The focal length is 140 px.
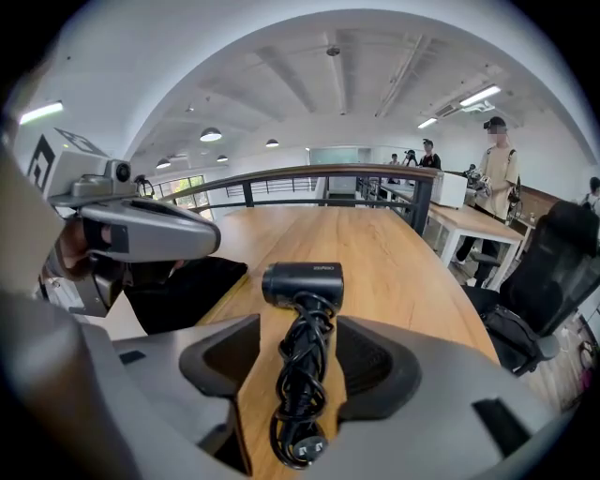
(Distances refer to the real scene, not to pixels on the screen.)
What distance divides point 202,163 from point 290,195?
4.05 meters

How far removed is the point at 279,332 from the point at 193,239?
0.17 m

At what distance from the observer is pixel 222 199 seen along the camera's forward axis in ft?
20.73

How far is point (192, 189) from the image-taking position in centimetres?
117.3

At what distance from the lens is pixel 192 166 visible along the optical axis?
434.6cm

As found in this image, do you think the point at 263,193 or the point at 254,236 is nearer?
the point at 254,236

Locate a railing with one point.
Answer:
[309,177]

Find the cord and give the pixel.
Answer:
(302, 375)

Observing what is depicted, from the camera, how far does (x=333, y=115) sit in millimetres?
3947

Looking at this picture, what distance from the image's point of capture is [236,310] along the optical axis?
214 millimetres

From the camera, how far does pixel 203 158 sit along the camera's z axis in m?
4.66

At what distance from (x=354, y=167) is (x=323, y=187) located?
492.2cm

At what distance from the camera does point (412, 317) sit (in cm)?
16.6

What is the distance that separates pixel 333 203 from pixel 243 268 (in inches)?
31.02

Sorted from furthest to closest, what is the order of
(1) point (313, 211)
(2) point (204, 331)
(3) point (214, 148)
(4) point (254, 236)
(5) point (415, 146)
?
(3) point (214, 148) → (5) point (415, 146) → (1) point (313, 211) → (4) point (254, 236) → (2) point (204, 331)

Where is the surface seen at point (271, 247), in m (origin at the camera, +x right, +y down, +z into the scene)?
(-0.081, 0.004, 0.401)

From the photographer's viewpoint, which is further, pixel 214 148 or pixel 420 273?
pixel 214 148

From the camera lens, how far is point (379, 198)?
6.381 feet

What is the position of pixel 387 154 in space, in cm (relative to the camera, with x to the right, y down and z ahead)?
(353.7, -367.7, 454.6)
